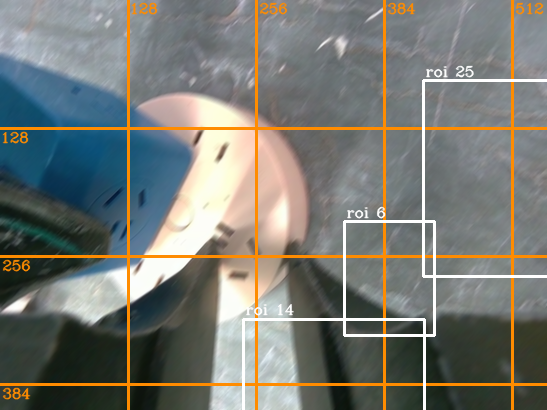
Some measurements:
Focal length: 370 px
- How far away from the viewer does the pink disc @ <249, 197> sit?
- ~14.4 cm
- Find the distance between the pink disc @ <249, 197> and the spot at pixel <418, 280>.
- ~8.0 cm
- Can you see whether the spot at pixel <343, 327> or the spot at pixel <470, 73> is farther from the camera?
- the spot at pixel <470, 73>
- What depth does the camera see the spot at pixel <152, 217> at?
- ~14.4 cm
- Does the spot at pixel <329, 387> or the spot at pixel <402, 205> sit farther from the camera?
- the spot at pixel <402, 205>
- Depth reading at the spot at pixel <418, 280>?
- ~15.7 cm
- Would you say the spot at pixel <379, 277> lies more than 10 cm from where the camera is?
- yes
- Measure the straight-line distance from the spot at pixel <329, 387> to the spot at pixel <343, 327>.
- ~1.0 cm
